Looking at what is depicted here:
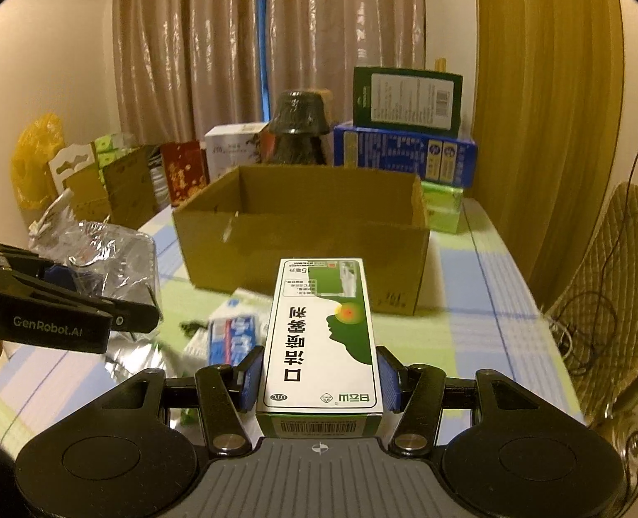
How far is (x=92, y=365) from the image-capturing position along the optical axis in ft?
1.018

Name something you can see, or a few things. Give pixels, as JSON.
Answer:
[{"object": "plastic pack", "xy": [109, 256]}, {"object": "silver foil bag", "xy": [134, 356]}]

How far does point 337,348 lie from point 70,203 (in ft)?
4.638

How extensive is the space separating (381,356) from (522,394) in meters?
0.056

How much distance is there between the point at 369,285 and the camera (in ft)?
1.276

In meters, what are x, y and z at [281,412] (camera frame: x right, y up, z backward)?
(-0.013, -0.050, -0.093)

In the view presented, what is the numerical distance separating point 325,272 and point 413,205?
1.300ft

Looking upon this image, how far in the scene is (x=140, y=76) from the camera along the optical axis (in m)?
1.383

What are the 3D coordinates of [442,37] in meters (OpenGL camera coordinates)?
(0.456, 0.828, -0.860)

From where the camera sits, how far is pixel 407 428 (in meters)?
0.059

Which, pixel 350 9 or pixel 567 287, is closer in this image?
pixel 567 287

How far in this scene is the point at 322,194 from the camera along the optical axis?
21.83 inches

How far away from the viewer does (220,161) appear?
0.644 m

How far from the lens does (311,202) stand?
0.566 m

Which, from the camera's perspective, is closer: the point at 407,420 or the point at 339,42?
the point at 407,420

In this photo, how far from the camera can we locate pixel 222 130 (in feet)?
2.064

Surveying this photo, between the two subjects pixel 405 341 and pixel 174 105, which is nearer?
pixel 405 341

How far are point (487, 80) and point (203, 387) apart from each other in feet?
2.761
